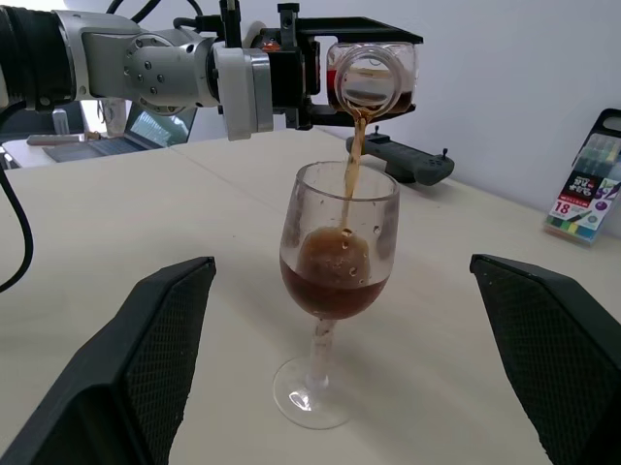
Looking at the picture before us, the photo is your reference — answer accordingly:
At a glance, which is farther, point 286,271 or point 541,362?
point 286,271

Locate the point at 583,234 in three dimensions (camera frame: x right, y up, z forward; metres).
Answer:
(0.395, -0.005, 0.546)

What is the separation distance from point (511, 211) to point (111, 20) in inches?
24.50

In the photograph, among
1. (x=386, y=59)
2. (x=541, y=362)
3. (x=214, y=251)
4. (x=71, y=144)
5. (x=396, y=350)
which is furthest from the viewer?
(x=71, y=144)

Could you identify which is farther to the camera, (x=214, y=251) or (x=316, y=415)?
(x=214, y=251)

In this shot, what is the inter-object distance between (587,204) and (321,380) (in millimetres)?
489

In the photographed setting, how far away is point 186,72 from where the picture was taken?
26.7 centimetres

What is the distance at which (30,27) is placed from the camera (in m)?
0.244

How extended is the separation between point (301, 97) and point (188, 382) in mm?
221

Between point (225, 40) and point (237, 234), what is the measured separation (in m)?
0.282

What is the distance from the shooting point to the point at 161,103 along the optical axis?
283mm

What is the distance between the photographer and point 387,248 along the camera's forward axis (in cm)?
23.5

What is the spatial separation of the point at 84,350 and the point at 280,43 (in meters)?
0.240

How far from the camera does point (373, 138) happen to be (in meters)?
0.746

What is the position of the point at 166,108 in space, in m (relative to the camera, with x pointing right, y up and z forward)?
(-0.107, 0.093, 0.287)

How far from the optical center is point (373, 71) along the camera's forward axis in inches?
9.28

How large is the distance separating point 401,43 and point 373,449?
26.8 cm

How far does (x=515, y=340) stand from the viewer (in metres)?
0.084

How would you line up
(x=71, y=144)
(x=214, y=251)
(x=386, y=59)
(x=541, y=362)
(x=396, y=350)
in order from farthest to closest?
(x=71, y=144)
(x=214, y=251)
(x=396, y=350)
(x=386, y=59)
(x=541, y=362)

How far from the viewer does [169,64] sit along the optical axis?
26.7 centimetres

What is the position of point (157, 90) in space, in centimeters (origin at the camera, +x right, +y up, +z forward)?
(-10.9, 10.3, 27.6)

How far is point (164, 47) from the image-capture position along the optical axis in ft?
0.879

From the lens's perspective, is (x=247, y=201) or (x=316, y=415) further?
(x=247, y=201)
